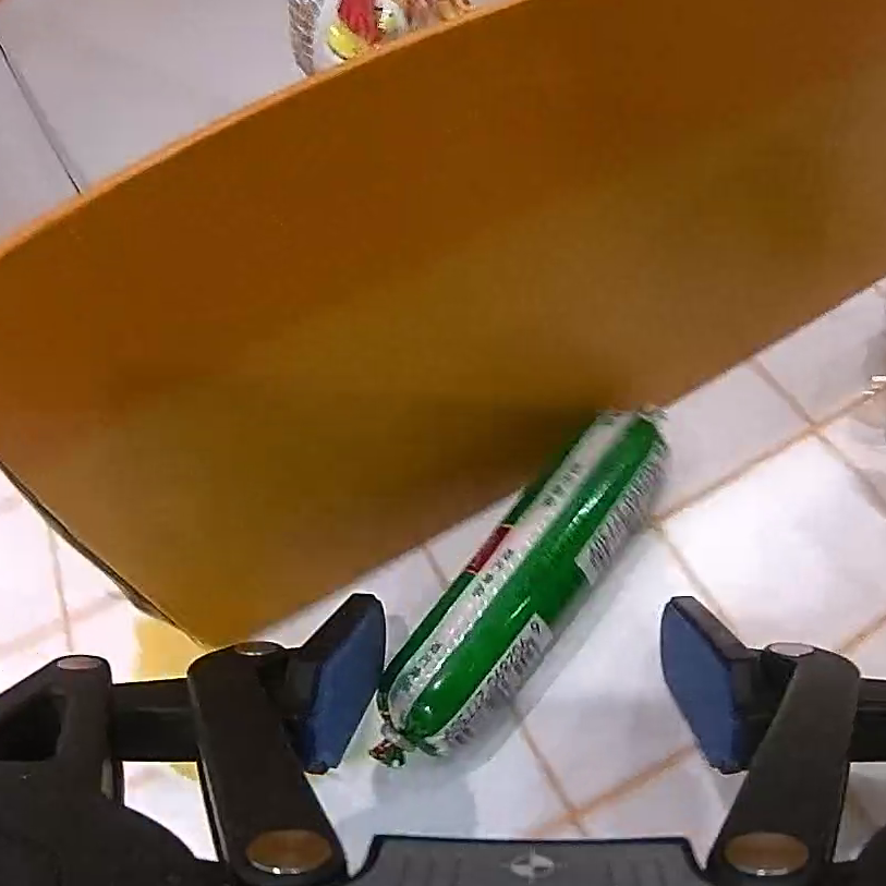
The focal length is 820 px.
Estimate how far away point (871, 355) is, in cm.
20.5
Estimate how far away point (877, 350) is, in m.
0.206
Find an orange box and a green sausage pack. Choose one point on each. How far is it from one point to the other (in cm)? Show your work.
Orange box: at (483, 283), depth ≈ 13.9 cm
Green sausage pack: at (526, 594), depth ≈ 14.8 cm
Gap in the image plane ≈ 5.6 cm
Depth gap = 14.8 - 13.9 = 0.9 cm
Distance = √(gap in the image plane² + depth gap²) = √(5.6² + 0.9²) = 5.7 cm
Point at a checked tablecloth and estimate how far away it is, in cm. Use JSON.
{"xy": [799, 556], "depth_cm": 17.5}
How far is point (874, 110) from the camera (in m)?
0.162
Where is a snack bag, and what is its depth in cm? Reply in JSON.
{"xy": [363, 0], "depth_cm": 17.9}
